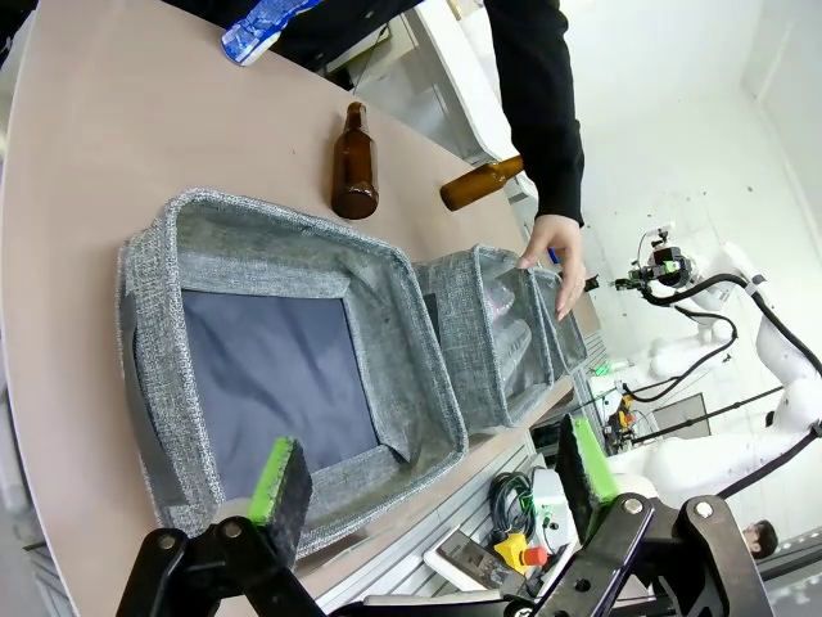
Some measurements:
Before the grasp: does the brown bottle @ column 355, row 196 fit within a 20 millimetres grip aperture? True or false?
False
